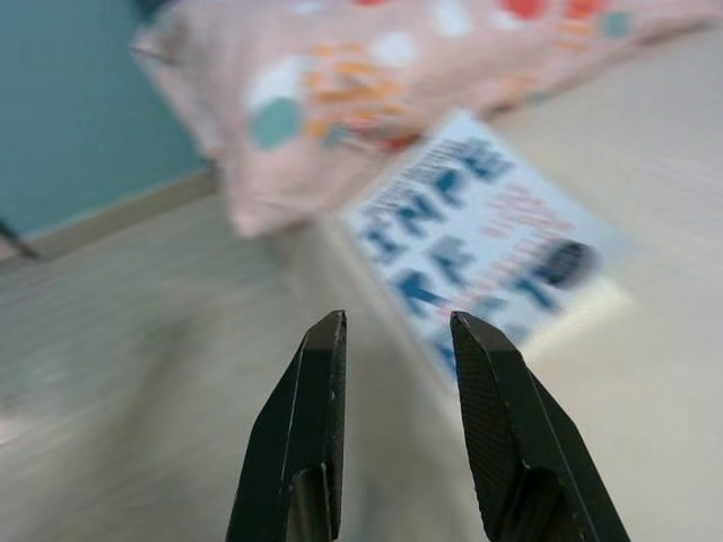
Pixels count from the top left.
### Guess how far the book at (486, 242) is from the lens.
The depth is 329 millimeters.

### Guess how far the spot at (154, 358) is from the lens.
The depth is 836 millimeters.

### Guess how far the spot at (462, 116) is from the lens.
The depth is 389 millimeters.

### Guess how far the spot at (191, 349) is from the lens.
The depth is 838 millimeters.

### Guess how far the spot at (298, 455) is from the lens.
The depth is 67 millimeters.

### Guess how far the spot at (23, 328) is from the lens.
The depth is 876 millimeters.

